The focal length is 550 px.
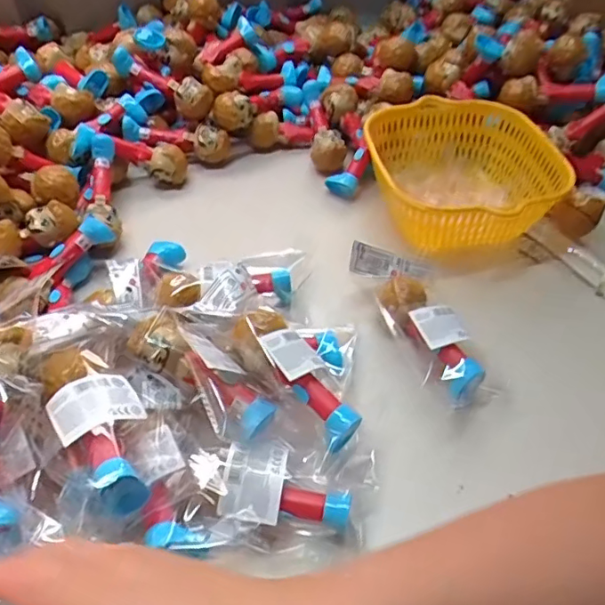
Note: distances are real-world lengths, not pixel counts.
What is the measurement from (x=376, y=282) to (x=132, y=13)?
0.607m

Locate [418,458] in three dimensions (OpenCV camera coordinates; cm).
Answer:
(8.9, 12.0, 41.9)

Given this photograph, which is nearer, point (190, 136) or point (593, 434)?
point (593, 434)

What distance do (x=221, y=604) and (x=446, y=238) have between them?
0.430m

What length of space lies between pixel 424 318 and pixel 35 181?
402 millimetres

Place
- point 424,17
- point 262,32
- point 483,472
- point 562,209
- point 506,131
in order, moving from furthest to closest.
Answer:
point 424,17 > point 262,32 > point 506,131 > point 562,209 > point 483,472

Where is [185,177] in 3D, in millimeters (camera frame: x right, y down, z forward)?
(-141, -151, 659)

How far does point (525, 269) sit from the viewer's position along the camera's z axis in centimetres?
57.5

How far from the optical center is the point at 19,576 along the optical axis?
22.9cm

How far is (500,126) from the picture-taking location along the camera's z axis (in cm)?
65.3

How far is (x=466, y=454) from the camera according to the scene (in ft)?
1.401

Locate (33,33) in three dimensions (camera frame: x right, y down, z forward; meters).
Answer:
(-0.393, -0.393, 0.798)

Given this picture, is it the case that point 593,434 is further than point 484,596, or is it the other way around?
point 593,434

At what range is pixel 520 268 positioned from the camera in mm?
575

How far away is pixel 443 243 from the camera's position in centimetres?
56.8

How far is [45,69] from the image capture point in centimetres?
70.4

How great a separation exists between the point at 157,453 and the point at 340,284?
0.231 metres

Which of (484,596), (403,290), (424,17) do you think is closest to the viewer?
(484,596)

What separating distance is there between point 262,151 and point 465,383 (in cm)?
42.8

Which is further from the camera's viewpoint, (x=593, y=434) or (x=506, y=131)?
(x=506, y=131)

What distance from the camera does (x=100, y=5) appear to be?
0.852 metres

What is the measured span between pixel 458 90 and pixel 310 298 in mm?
374

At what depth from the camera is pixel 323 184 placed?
25.62 inches
